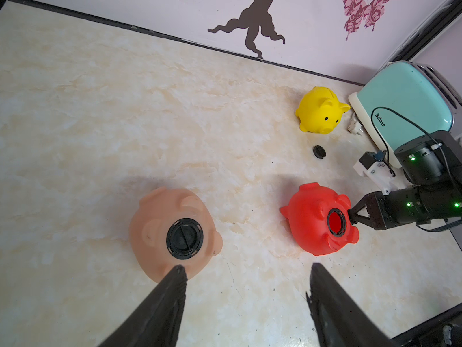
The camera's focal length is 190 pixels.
How far in the gripper's pointing direction does the peach piggy bank at (175, 236) lie beyond the fingertips? Roughly is fine.
Answer: About 11 cm along the axis.
Test item: indicate whether the peach piggy bank at (175, 236) is located left or right of the gripper.
Answer: Left, judging by the image.
Sideways distance, fingertips to the red piggy bank at (316, 211)? Roughly is fine.
Answer: My estimate is 11 cm right.
Along the gripper's axis, how far is the red piggy bank at (316, 211) ahead of the jaws? Roughly is fine.
Answer: 19 cm ahead.
